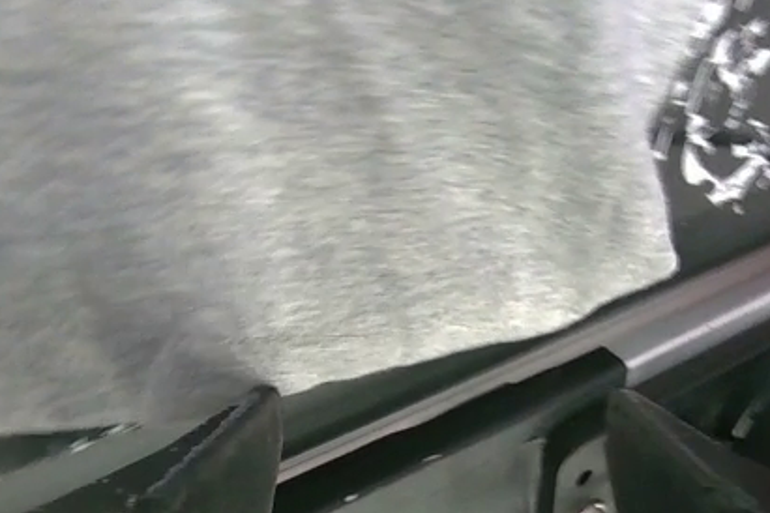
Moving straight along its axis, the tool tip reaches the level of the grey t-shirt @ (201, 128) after 1.6 centimeters.
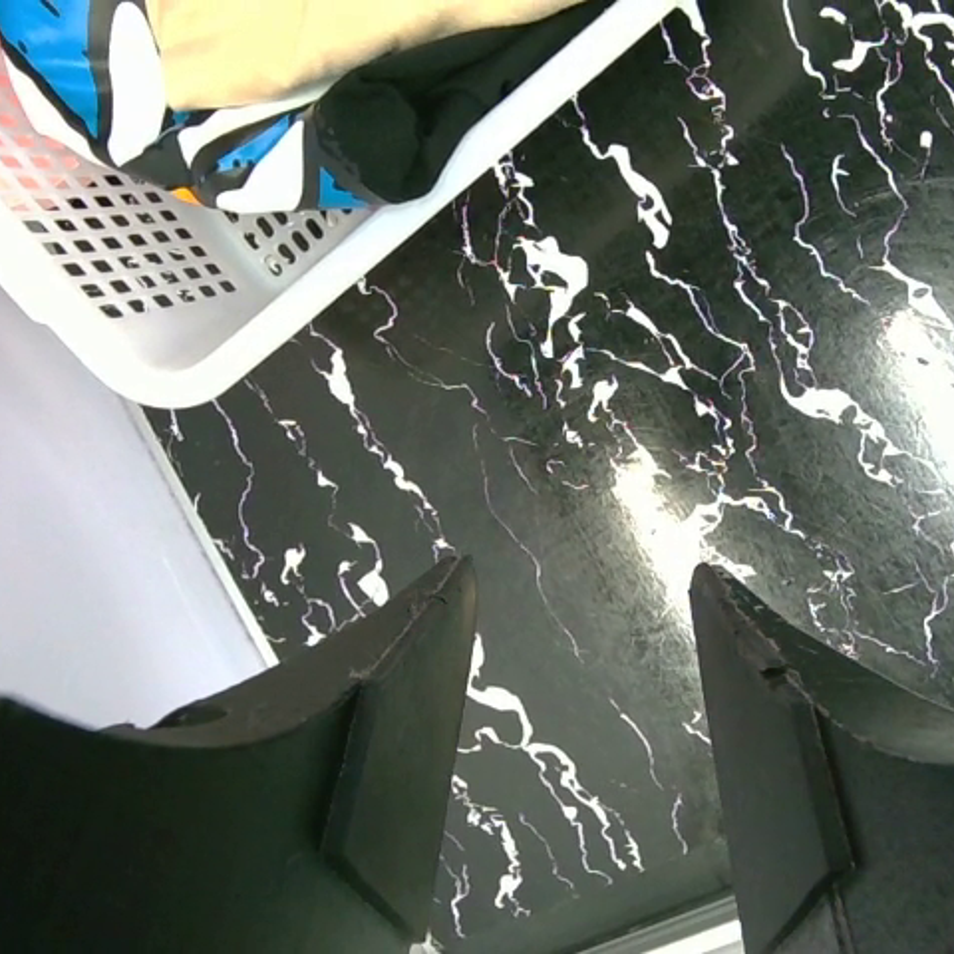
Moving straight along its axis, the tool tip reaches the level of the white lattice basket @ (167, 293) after 19.8 centimeters.
